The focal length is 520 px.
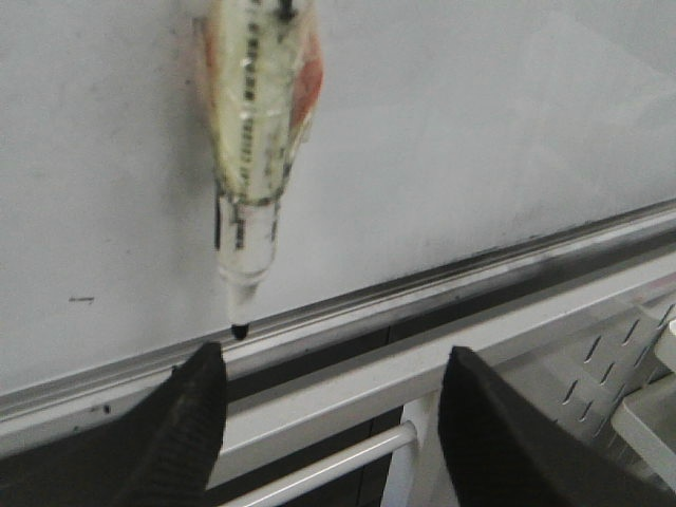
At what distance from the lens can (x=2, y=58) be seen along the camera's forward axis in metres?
0.099

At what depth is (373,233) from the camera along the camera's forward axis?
6.88 inches

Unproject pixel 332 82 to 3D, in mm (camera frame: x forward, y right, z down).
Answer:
(136, -2, -39)

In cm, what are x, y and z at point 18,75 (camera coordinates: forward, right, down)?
(10.2, -6.2, -3.0)

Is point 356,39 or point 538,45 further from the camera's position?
point 538,45

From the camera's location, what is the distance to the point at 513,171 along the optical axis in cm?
19.3

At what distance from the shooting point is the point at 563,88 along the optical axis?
182 millimetres

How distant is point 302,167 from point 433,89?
4.6cm

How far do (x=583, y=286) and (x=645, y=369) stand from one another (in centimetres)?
20.3

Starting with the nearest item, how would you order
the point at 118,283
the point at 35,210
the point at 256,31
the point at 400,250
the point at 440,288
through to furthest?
the point at 256,31 < the point at 35,210 < the point at 118,283 < the point at 400,250 < the point at 440,288

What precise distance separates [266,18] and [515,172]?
0.128 m

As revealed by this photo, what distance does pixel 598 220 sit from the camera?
0.244 meters

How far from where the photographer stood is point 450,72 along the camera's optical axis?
0.154 meters

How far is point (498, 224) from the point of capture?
20.7 centimetres

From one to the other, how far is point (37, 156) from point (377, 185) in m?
0.092

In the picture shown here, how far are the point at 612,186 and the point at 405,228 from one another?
0.371ft

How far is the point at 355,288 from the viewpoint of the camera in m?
0.186

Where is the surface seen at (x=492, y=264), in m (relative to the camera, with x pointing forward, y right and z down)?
(0.218, 0.064, 0.013)

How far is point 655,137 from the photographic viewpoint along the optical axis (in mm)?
229

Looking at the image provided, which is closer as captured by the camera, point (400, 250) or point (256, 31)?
point (256, 31)

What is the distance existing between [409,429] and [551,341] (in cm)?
9.1

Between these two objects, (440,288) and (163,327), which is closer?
(163,327)

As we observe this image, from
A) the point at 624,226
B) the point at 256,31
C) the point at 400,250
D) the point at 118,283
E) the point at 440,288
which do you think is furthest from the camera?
the point at 624,226
